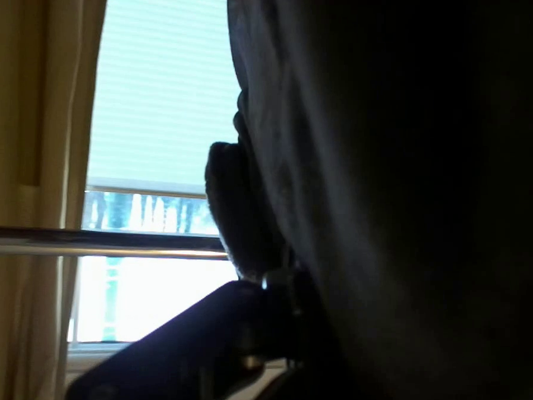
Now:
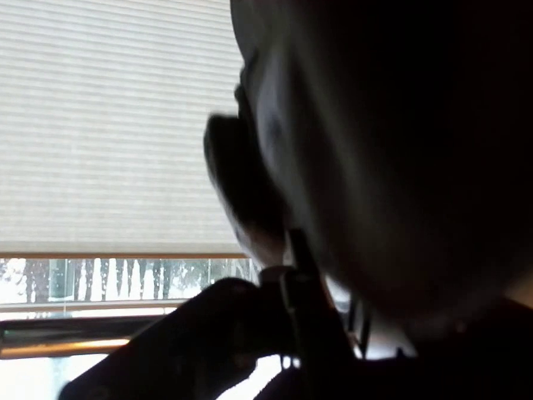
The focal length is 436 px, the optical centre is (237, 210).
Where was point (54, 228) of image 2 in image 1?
[170, 172]
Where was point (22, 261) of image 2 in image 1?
[142, 197]
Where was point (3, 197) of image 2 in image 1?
[132, 142]
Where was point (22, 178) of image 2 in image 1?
[148, 127]
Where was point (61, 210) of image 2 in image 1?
[176, 157]
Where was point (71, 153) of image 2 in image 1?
[187, 108]
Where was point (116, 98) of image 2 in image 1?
[226, 61]
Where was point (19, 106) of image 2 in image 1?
[149, 64]
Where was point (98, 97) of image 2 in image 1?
[212, 60]
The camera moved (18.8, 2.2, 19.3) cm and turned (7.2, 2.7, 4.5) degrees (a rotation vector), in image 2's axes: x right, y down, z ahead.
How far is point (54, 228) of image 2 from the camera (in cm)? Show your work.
Same point in image 1: (170, 172)
Lens distortion: small
With the camera's turn undone = (170, 172) rotated by (-7.2, -2.7, -4.5) degrees = (148, 233)
Shift in x = 148 − 54 = 94 px
Pixels from centre = 148 − 237 = -89 px
Depth = (focal length × move right − pixels from centre × move ahead) ÷ shift = (436 × 18.8 − (-89) × 19.3) ÷ 94 = (8196.8 − (-1717.7)) ÷ 94 = 9914.5 ÷ 94 = 105.5 cm
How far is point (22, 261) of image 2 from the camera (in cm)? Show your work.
Same point in image 1: (142, 197)
Lens distortion: small
With the camera's turn undone = (142, 197) rotated by (-7.2, -2.7, -4.5) degrees = (121, 261)
Shift in x = 121 − 22 = 99 px
Pixels from centre = 121 − 237 = -116 px
Depth = (focal length × move right − pixels from centre × move ahead) ÷ shift = (436 × 18.8 − (-116) × 19.3) ÷ 99 = (8196.8 − (-2238.8)) ÷ 99 = 10435.6 ÷ 99 = 105.4 cm
